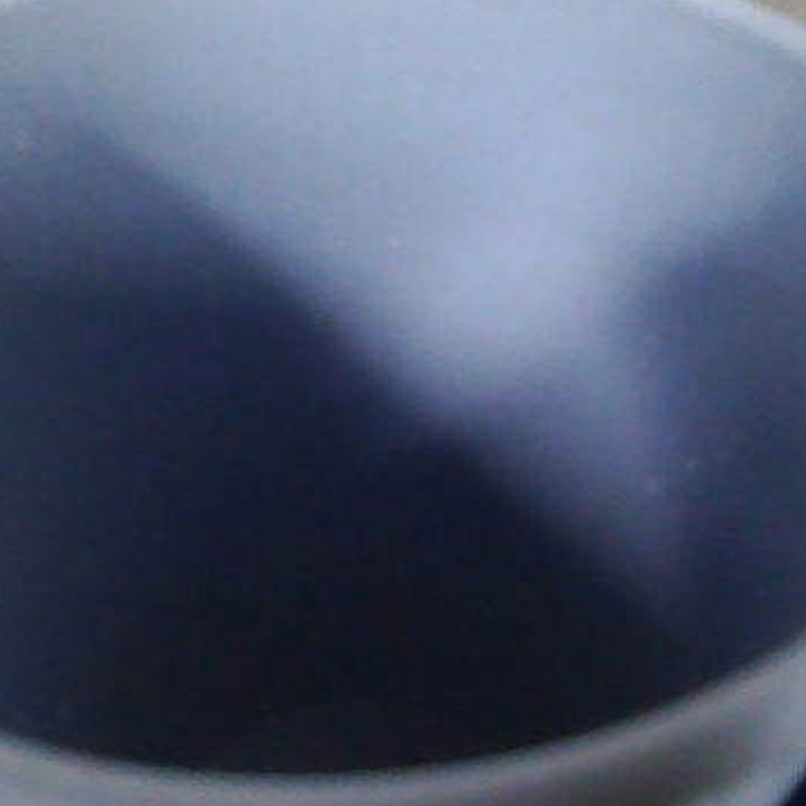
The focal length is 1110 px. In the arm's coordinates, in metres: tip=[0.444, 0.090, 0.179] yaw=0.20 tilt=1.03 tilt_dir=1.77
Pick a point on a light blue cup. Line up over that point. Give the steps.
Light blue cup: pixel (311, 418)
Spot straight below the gripper: (349, 692)
Error right in the picture: about -0.003 m
Error up in the picture: about 0.015 m
Picture right, in the arm's axes = (cos(yaw), sin(yaw)) = (cos(0.20), sin(0.20)) = (0.980, 0.199)
Picture up, in the arm's axes = (-sin(yaw), cos(yaw)) = (-0.199, 0.980)
Move = error right * picture right + error up * picture up = -0.003 * (0.980, 0.199) + 0.015 * (-0.199, 0.980) = (-0.006, 0.014) m
Target = tip + move = (0.444, 0.090) + (-0.006, 0.014) = (0.438, 0.104) m
Distance to move = sqrt((-0.006)^2 + 0.014^2) = 0.015 m
Lined up before the move (within 0.02 m)? 0.015 < 0.02, so yes
